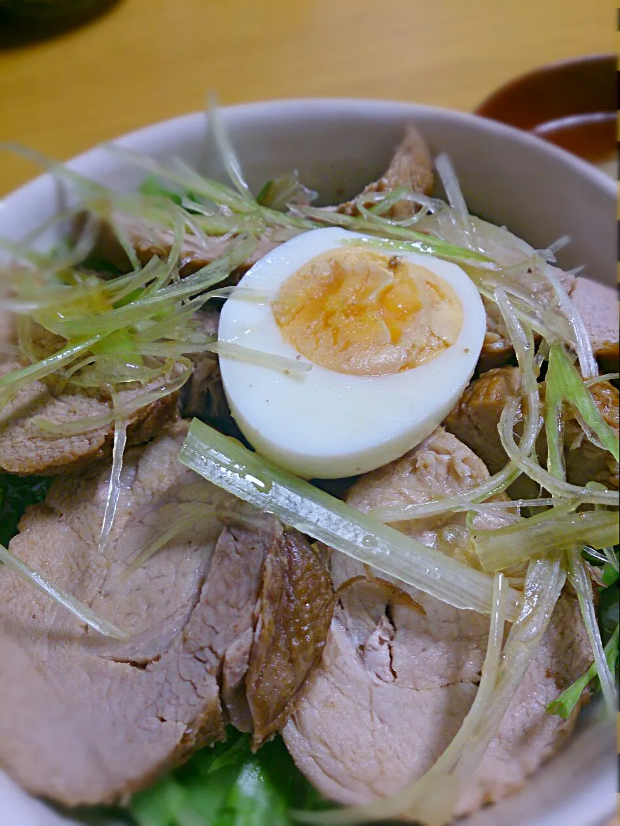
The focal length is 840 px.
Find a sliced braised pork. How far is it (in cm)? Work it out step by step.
Pixel: (422, 663)
Edges: (409, 782), (446, 435)
Size in pixels = sqrt((446 - 409)^2 + (782 - 435)^2) = 349 px
Physical size ≈ 5.9 cm
Distance = focal length * physical size / size in pixels = 840 * 5.9 / 349 = 14.2 cm
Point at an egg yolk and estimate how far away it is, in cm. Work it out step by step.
Pixel: (366, 313)
Edges: (272, 305), (462, 320)
Size in pixels = sqrt((462 - 272)^2 + (320 - 305)^2) = 191 px
Physical size ≈ 3.6 cm
Distance = focal length * physical size / size in pixels = 840 * 3.6 / 191 = 15.8 cm
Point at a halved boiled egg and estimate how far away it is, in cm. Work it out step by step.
Pixel: (351, 352)
Edges: (232, 411), (474, 288)
Size in pixels = sqrt((474 - 232)^2 + (411 - 288)^2) = 271 px
Physical size ≈ 5.0 cm
Distance = focal length * physical size / size in pixels = 840 * 5.0 / 271 = 15.5 cm
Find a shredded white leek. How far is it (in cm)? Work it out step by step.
Pixel: (336, 521)
Edges: (184, 442), (514, 615)
Size in pixels = sqrt((514 - 184)^2 + (615 - 442)^2) = 373 px
Physical size ≈ 6.3 cm
Distance = focal length * physical size / size in pixels = 840 * 6.3 / 373 = 14.2 cm
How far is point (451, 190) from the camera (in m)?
0.189
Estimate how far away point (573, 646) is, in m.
0.142
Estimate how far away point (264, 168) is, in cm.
20.0
